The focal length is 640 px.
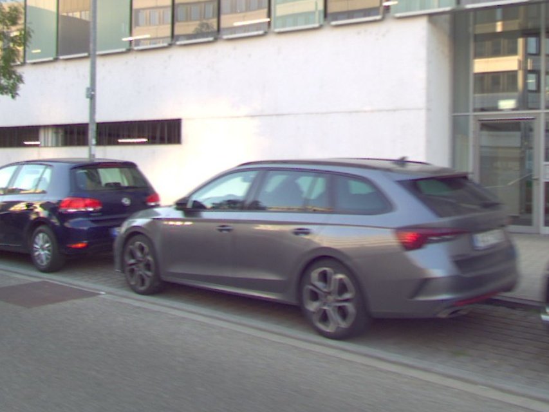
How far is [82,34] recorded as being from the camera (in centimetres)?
1673

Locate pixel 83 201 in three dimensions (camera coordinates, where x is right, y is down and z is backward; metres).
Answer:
(-2.44, -0.06, -8.39)

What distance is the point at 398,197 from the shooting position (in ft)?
16.6

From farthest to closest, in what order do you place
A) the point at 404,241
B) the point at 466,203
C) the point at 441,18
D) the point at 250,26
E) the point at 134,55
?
the point at 134,55 → the point at 250,26 → the point at 441,18 → the point at 466,203 → the point at 404,241

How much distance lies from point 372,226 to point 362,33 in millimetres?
8215

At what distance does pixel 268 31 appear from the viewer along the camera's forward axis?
44.5 ft

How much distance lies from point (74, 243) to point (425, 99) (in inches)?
268

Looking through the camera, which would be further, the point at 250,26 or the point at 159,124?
the point at 159,124

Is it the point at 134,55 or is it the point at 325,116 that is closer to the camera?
the point at 325,116

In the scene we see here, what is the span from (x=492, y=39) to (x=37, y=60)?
477 inches

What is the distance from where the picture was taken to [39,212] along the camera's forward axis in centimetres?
852

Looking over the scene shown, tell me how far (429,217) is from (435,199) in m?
0.22

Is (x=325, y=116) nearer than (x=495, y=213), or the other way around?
(x=495, y=213)

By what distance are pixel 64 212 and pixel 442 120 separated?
24.4 ft

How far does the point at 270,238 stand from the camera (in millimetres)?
5693

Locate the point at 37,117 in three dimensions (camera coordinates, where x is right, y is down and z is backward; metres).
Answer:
(-6.51, -2.40, -17.89)

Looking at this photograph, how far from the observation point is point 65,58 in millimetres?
17141

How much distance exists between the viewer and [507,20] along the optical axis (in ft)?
53.2

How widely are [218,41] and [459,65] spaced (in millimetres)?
5331

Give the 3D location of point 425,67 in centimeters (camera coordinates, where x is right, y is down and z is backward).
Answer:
(283, -250, -1171)

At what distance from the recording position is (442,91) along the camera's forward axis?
12385 mm

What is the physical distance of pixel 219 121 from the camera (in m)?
14.4

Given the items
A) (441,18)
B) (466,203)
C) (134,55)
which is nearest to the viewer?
(466,203)
